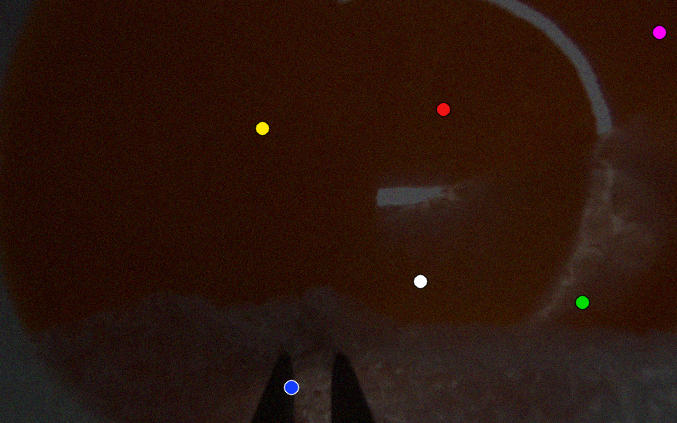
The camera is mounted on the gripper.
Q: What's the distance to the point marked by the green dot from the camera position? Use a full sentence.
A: From the viewpoint of this photo, the point marked by the green dot is 113 mm away.
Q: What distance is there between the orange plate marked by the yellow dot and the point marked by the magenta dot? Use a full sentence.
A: The point marked by the magenta dot lies at a distance from the orange plate marked by the yellow dot of about 92 mm.
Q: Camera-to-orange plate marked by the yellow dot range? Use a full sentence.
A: The orange plate marked by the yellow dot lies at roughly 79 mm from the camera.
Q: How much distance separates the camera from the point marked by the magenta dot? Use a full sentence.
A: Measured from the camera, the point marked by the magenta dot is 74 mm away.
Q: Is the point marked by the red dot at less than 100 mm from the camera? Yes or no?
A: Yes
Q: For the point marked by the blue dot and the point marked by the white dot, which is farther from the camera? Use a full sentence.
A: Between the point marked by the blue dot and the point marked by the white dot, the one lying at greater depth is the point marked by the white dot.
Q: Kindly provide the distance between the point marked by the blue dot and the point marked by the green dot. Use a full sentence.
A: Between the point marked by the blue dot and the point marked by the green dot, the distance is 97 mm.
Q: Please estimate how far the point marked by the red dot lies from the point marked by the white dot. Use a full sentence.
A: A straight line from the point marked by the red dot to the point marked by the white dot would be 50 mm long.
